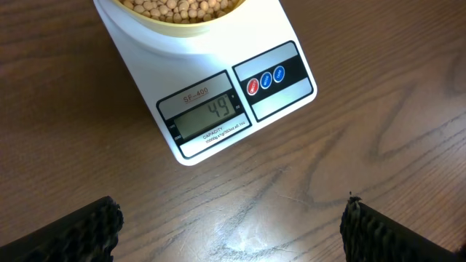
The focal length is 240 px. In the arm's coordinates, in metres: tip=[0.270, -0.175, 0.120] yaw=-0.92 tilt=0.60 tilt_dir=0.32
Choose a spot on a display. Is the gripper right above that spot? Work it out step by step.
Display: at (202, 117)
Where the gripper would land: (203, 181)
Gap right in the image ≈ -0.004 m
Gap up in the image ≈ 0.057 m
Image right, in the arm's axes = (cos(yaw), sin(yaw)) = (cos(-0.92), sin(-0.92)) = (0.606, -0.796)
Image up, in the arm's axes = (-sin(yaw), cos(yaw)) = (0.796, 0.606)
Move = gap right × image right + gap up × image up = -0.004 × (0.606, -0.796) + 0.057 × (0.796, 0.606) = (0.043, 0.038) m
New position = tip + move = (0.270, -0.175) + (0.043, 0.038) = (0.313, -0.137) m
Distance to move = √(0.043² + 0.038²) = 0.057 m
Lined up (within 0.02 m)? 0.057 ≥ 0.02, so no
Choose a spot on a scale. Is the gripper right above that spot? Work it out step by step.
Scale: at (223, 80)
Where the gripper would land: (203, 181)
Gap right in the image ≈ 0.013 m
Gap up in the image ≈ 0.090 m
Image right, in the arm's axes = (cos(yaw), sin(yaw)) = (cos(-0.92), sin(-0.92)) = (0.606, -0.796)
Image up, in the arm's axes = (-sin(yaw), cos(yaw)) = (0.796, 0.606)
Move = gap right × image right + gap up × image up = 0.013 × (0.606, -0.796) + 0.090 × (0.796, 0.606) = (0.080, 0.044) m
New position = tip + move = (0.270, -0.175) + (0.080, 0.044) = (0.350, -0.131) m
Distance to move = √(0.080² + 0.044²) = 0.091 m
Lined up (within 0.02 m)? 0.091 ≥ 0.02, so no
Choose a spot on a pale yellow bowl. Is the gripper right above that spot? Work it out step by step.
Pale yellow bowl: at (178, 30)
Where the gripper would land: (203, 181)
Gap right in the image ≈ -0.026 m
Gap up in the image ≈ 0.111 m
Image right, in the arm's axes = (cos(yaw), sin(yaw)) = (cos(-0.92), sin(-0.92)) = (0.606, -0.796)
Image up, in the arm's axes = (-sin(yaw), cos(yaw)) = (0.796, 0.606)
Move = gap right × image right + gap up × image up = -0.026 × (0.606, -0.796) + 0.111 × (0.796, 0.606) = (0.073, 0.088) m
New position = tip + move = (0.270, -0.175) + (0.073, 0.088) = (0.343, -0.087) m
Distance to move = √(0.073² + 0.088²) = 0.114 m
Lined up (within 0.02 m)? 0.114 ≥ 0.02, so no
